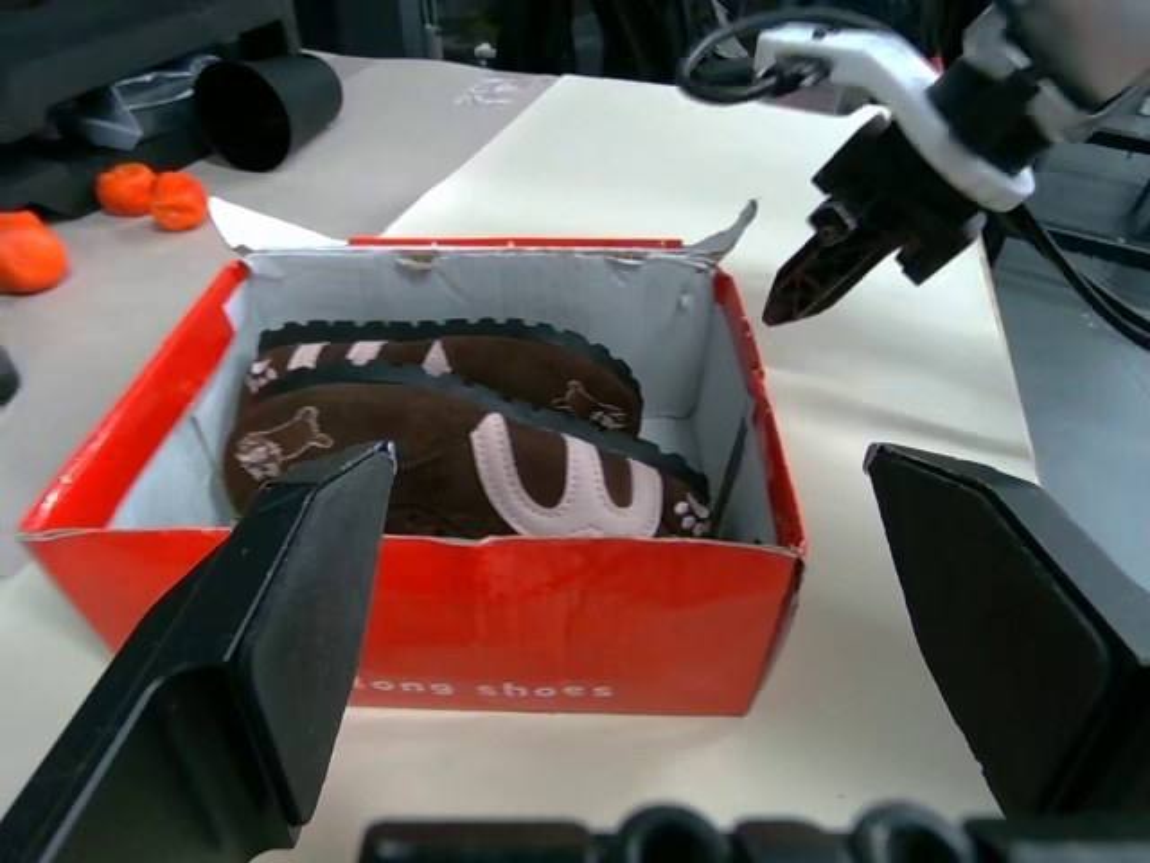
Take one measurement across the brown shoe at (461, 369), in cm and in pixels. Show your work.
Actual size ~ 13.6 cm
Edge pixels: (260, 357), (636, 381)
Size in the image = sqrt((636 - 260)**2 + (381 - 357)**2) = 377 px
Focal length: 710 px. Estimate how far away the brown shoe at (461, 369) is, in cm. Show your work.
Depth = focal length * actual size / size in the image = 710 * 13.6 / 377 = 25.6 cm
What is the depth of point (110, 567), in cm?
18.5
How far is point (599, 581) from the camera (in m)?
0.179
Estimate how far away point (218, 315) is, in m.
0.263
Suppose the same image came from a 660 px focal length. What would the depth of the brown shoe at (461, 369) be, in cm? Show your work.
Depth = focal length * actual size / size in the image = 660 * 13.6 / 377 = 23.8 cm
